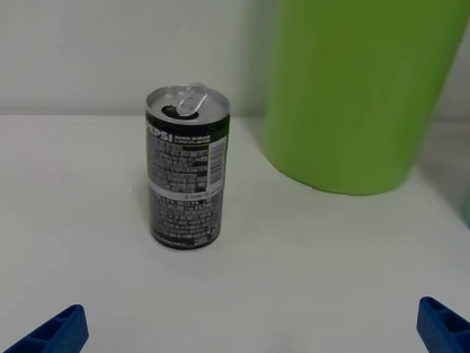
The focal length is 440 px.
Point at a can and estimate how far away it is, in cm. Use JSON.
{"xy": [187, 138], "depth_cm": 26.0}
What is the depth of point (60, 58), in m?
0.43
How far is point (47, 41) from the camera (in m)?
0.42
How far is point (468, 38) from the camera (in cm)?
49.0
